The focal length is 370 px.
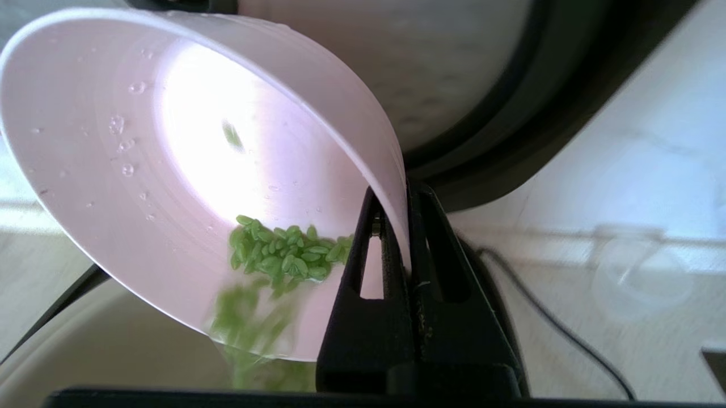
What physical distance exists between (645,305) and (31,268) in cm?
74.6

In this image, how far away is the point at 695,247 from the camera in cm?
40.4

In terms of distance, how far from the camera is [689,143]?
333 millimetres

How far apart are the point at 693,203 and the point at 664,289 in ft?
0.357

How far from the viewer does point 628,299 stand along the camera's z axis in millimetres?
420

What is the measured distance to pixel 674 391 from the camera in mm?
330

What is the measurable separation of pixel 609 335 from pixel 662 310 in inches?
3.15

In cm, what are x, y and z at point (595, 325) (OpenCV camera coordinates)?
(25.0, 13.3, 39.1)

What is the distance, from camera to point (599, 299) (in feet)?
1.364

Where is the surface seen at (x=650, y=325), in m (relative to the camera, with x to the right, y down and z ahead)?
(0.312, 0.134, 0.392)

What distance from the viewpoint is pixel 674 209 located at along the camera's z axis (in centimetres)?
38.0

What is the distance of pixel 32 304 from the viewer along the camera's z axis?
42.1 cm

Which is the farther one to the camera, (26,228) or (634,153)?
(26,228)

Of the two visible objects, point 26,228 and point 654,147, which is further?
point 26,228

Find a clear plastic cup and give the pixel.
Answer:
(641, 277)

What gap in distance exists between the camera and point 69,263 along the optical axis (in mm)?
467

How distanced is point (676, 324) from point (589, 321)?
0.307ft
